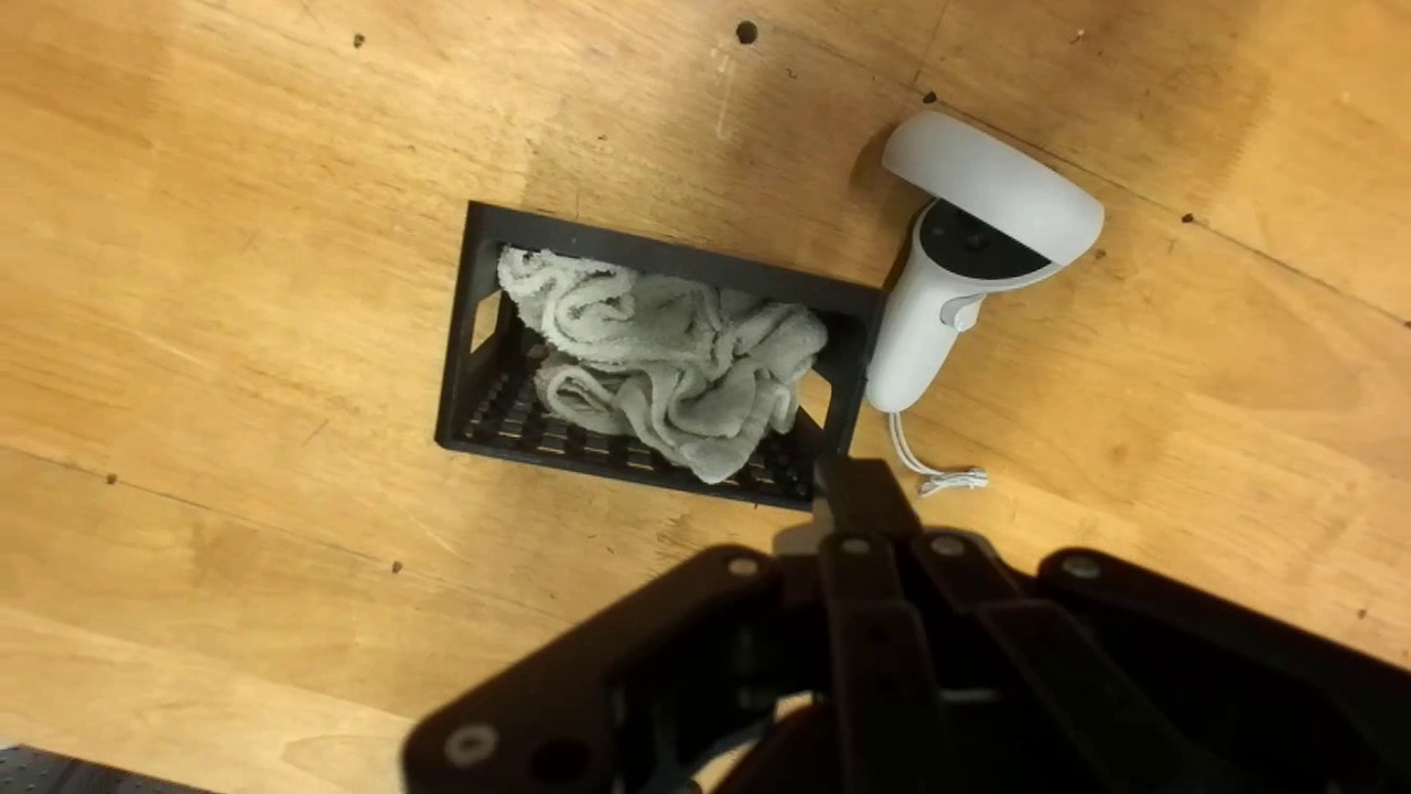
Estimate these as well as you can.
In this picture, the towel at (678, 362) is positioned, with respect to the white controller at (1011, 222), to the left.
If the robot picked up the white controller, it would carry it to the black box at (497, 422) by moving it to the left in the frame.
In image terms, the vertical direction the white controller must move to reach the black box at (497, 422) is down.
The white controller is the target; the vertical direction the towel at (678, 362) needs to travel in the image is up.
